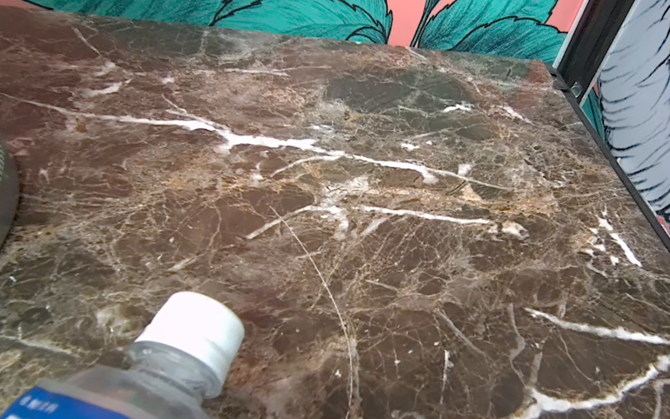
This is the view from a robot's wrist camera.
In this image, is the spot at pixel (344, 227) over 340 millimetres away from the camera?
Nope.
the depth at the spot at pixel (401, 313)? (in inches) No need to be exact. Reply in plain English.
The depth of the spot at pixel (401, 313) is 8 inches.
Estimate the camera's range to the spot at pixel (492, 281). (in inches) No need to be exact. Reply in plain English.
The distance from the camera to the spot at pixel (492, 281) is 8 inches.
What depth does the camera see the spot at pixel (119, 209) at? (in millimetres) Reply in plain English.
The range from the camera to the spot at pixel (119, 209) is 233 millimetres.
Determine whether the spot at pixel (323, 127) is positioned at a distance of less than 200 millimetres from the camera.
Nope.
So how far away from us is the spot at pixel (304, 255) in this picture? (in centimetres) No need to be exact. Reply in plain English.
From where the picture was taken, the spot at pixel (304, 255) is about 22 centimetres away.
